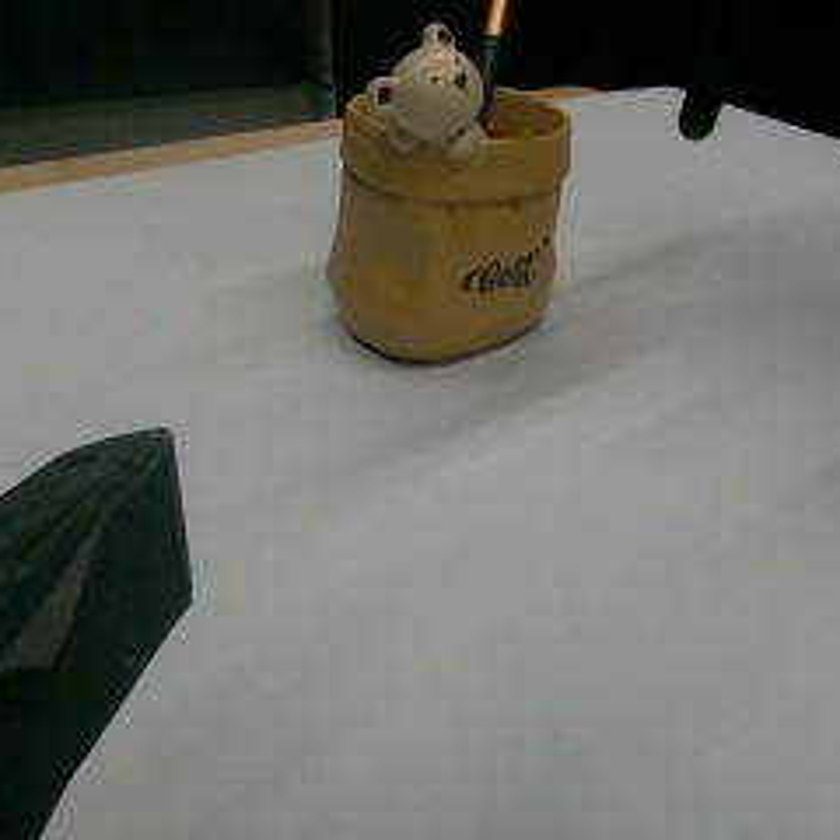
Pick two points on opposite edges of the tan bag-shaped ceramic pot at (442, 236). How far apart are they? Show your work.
Real size ≈ 7.4 cm
Edges: (341, 212), (554, 234)
Size in the image = √((554 − 341)² + (234 − 212)²) = 214 px
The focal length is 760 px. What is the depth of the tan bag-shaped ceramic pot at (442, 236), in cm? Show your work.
Depth = focal length × real size ÷ size in the image = 760 × 7.4 ÷ 214 = 26.3 cm
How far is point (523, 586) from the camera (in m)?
0.195
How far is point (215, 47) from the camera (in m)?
1.628
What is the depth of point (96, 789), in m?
0.145
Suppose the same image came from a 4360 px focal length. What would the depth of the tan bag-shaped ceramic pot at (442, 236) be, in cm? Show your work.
Depth = focal length × real size ÷ size in the image = 4360 × 7.4 ÷ 214 = 150.8 cm
